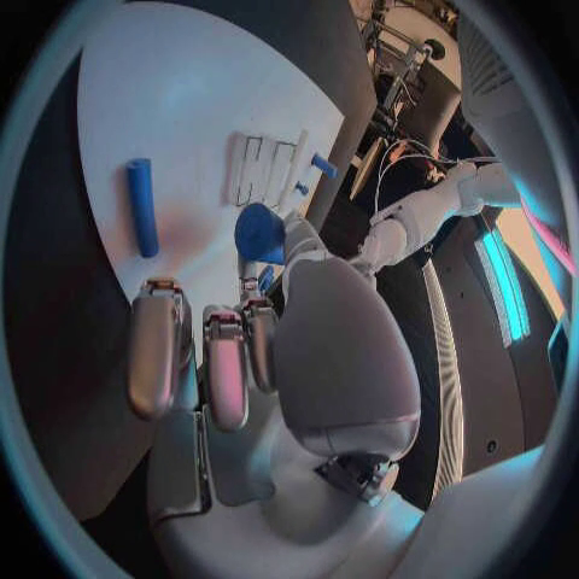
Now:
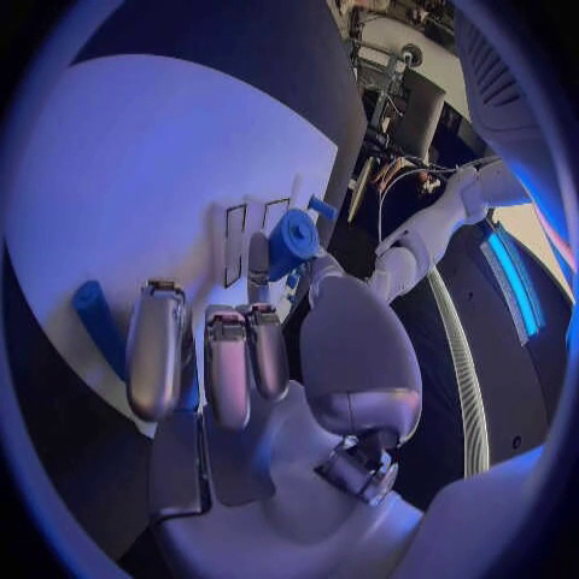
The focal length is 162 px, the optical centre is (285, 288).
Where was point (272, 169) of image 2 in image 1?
[283, 119]
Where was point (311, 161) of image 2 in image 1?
[318, 121]
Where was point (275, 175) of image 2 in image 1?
[286, 124]
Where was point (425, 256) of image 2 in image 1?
[416, 233]
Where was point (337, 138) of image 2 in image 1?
[344, 108]
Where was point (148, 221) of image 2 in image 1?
[189, 130]
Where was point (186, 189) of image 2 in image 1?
[219, 115]
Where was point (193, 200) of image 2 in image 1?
[223, 125]
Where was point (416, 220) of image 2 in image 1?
[412, 199]
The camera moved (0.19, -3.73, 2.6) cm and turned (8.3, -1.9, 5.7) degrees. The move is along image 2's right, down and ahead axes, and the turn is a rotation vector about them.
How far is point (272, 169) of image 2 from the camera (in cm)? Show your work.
In image 1: (283, 119)
Lens distortion: too large to triangulate
Depth by eye ≈ 12.9 cm
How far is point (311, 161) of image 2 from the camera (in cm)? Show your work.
In image 1: (318, 121)
Lens distortion: too large to triangulate
Depth by eye ≈ 18.4 cm
